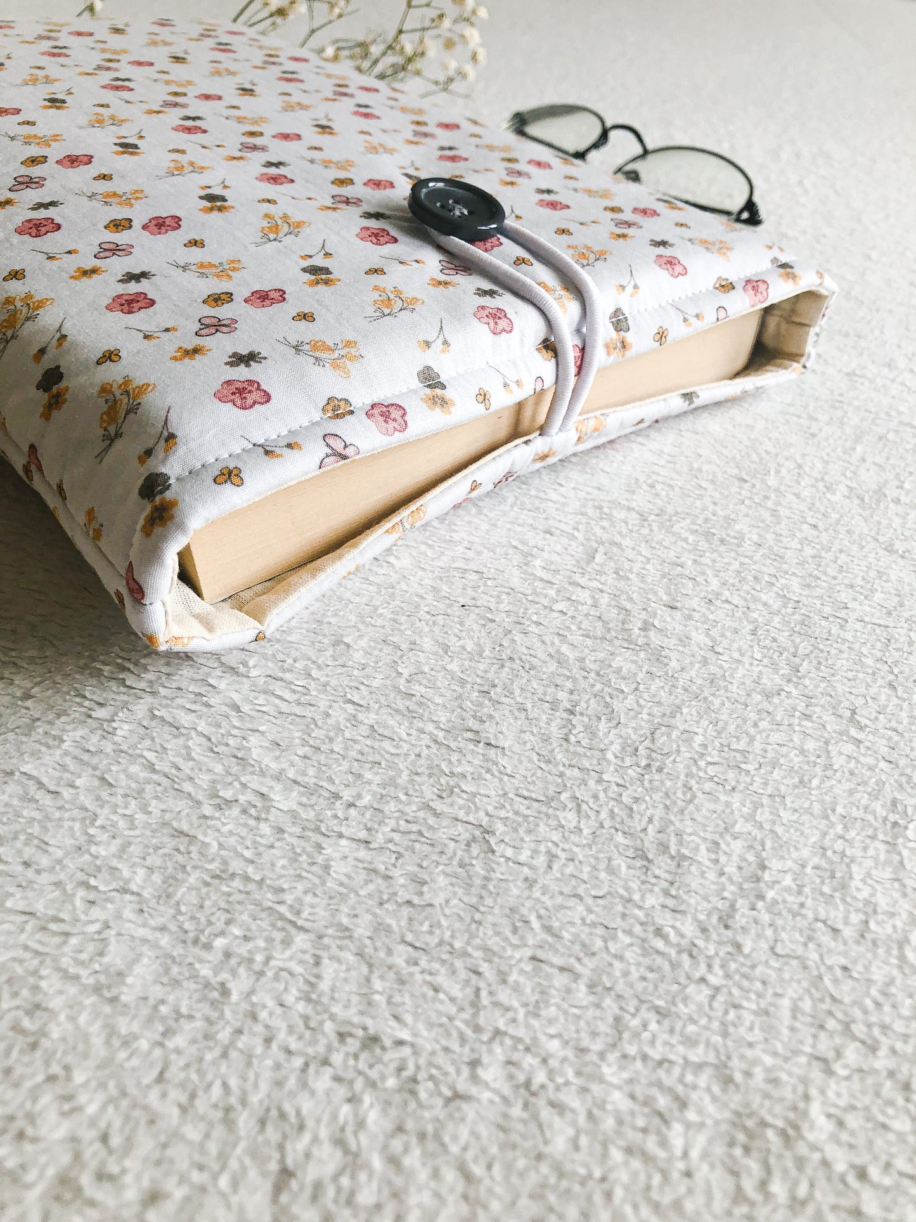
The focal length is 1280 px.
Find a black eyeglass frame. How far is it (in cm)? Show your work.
Location: (628, 164)
Edges: (518, 110), (762, 217)
Size in pixels = √((762 − 518)² + (217 − 110)²) = 266 px
True size ≈ 9.0 cm
Distance = focal length × true size ÷ size in pixels = 1280 × 9.0 ÷ 266 = 43.3 cm
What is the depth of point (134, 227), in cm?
28.0
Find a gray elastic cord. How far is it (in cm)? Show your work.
Location: (551, 312)
Edges: (504, 226), (587, 392)
Size in pixels = √((587 − 504)² + (392 − 226)²) = 186 px
True size ≈ 4.1 cm
Distance = focal length × true size ÷ size in pixels = 1280 × 4.1 ÷ 186 = 28.2 cm
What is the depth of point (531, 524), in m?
0.30
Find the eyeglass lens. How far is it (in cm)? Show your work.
Location: (690, 177)
Edges: (624, 162), (748, 191)
Size in pixels = √((748 − 624)² + (191 − 162)²) = 127 px
True size ≈ 4.0 cm
Distance = focal length × true size ÷ size in pixels = 1280 × 4.0 ÷ 127 = 40.3 cm
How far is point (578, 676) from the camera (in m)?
0.26
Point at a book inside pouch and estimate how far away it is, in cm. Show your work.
Location: (466, 442)
Edges: (183, 569), (823, 301)
Size in pixels = √((823 − 183)² + (569 − 301)²) = 694 px
True size ≈ 14.9 cm
Distance = focal length × true size ÷ size in pixels = 1280 × 14.9 ÷ 694 = 27.5 cm
